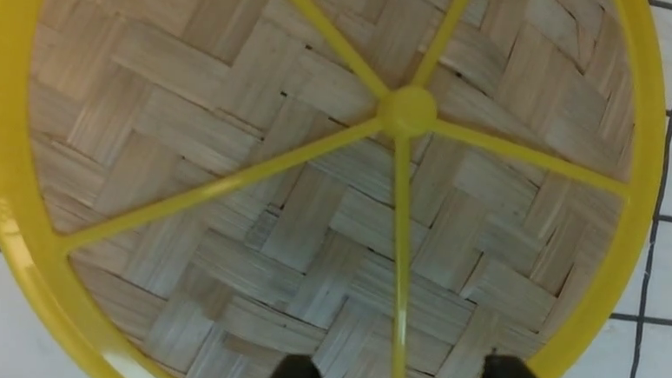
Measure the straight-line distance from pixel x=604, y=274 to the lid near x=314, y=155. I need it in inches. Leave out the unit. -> 4.4
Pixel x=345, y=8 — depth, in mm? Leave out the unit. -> 217
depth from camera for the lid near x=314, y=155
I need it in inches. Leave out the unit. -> 8.4
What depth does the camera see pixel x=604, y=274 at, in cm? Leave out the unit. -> 25.8
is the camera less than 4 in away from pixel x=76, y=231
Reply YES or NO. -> NO.
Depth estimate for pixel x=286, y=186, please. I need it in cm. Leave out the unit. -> 21.3
